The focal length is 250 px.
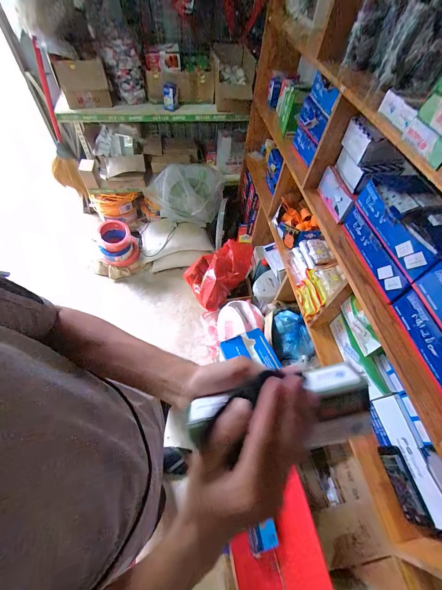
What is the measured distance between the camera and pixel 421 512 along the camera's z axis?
1.958 feet

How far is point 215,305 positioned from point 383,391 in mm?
975

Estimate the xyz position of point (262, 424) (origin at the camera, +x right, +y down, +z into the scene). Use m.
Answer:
(0.035, 0.109, 0.206)

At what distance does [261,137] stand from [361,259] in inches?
43.04

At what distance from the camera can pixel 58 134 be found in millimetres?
1956

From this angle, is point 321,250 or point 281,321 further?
point 281,321

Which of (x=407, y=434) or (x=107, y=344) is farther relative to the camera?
(x=407, y=434)

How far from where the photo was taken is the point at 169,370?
300 millimetres

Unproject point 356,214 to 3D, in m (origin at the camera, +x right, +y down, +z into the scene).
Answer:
(0.397, -0.235, 0.717)

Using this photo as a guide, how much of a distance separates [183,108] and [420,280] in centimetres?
161.6

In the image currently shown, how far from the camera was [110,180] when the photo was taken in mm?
1756

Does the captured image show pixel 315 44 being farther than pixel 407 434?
Yes

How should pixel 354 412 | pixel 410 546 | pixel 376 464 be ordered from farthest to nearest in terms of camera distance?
pixel 376 464, pixel 410 546, pixel 354 412

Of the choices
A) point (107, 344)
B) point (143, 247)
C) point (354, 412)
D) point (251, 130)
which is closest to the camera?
point (354, 412)

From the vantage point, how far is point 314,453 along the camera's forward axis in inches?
39.20

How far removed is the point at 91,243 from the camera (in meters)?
1.900

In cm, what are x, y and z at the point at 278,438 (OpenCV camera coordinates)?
(4.7, 11.9, 20.3)

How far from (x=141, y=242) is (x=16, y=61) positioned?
1578mm

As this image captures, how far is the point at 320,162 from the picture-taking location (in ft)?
2.739

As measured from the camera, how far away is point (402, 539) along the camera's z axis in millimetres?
614

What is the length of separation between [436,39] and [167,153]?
5.570 feet

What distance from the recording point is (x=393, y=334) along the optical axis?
0.617 meters

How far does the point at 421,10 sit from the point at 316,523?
1515 millimetres
